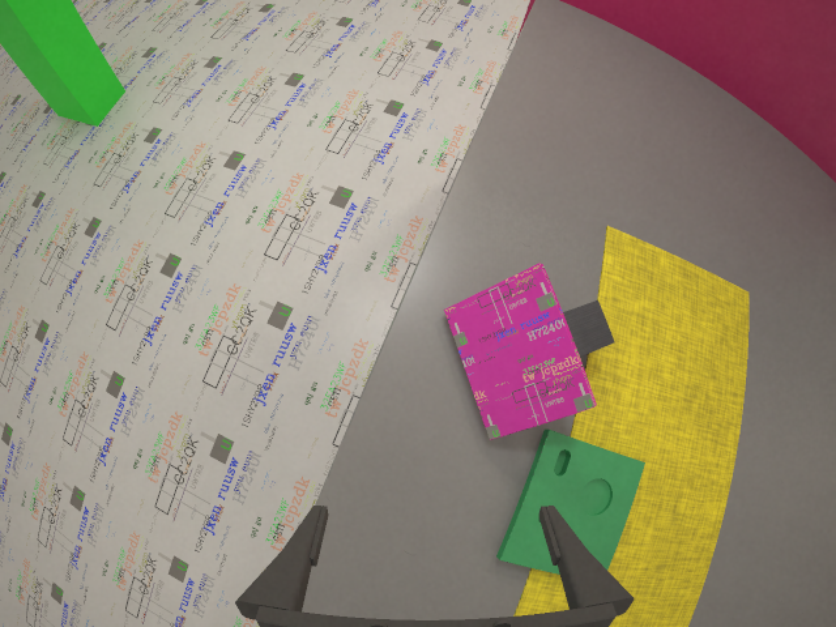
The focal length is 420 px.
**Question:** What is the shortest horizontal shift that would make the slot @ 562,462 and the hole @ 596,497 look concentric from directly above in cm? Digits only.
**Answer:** 5.6

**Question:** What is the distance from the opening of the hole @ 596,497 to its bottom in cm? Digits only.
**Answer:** 0.5

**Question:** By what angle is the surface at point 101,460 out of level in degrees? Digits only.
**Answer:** 0

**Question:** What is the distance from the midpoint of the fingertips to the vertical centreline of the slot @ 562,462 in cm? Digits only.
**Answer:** 15.8

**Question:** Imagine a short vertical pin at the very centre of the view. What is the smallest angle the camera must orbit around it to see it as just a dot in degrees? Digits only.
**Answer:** 16

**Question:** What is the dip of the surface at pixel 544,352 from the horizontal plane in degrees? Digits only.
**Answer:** 41

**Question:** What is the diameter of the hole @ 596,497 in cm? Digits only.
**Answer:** 3.9

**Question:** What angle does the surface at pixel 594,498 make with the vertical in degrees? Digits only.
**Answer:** 90

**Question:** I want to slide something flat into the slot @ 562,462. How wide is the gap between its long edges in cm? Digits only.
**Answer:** 1.4

